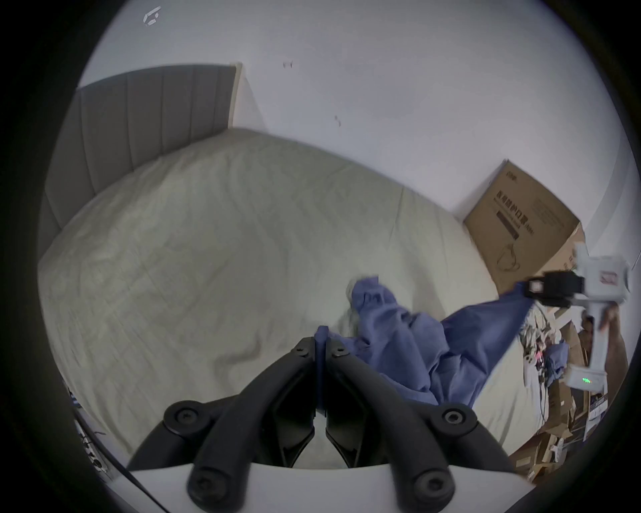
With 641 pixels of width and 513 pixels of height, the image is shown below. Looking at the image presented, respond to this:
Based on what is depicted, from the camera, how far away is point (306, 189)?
537 mm

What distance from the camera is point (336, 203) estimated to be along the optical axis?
1.738ft

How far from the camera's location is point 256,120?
822mm

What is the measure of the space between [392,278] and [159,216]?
53.9 cm

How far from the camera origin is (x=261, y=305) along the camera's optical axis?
0.899 ft

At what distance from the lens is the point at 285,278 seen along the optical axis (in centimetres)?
31.9

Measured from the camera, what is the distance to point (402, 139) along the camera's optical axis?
767 mm

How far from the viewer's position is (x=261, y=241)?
0.35m

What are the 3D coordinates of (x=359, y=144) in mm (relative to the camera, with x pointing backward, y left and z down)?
(-840, -193, -571)

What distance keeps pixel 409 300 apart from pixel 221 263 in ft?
1.25

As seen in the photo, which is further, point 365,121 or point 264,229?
point 365,121

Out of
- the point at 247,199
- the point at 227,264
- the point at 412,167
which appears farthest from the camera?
the point at 412,167

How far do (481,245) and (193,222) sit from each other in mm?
1188

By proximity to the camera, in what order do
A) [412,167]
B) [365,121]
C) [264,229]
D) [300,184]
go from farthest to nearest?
[412,167]
[365,121]
[300,184]
[264,229]

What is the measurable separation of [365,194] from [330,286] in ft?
1.45

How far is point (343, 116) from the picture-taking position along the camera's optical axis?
752 mm

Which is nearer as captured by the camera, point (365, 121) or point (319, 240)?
point (319, 240)

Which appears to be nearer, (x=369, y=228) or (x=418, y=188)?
(x=369, y=228)

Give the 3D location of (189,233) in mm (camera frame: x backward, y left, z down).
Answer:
(-310, 256, -46)

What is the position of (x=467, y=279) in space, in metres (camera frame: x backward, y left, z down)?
(-0.525, -0.508, 0.078)

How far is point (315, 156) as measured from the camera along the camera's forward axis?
76.0 centimetres

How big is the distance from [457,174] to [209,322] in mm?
1197

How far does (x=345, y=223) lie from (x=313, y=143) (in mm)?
657
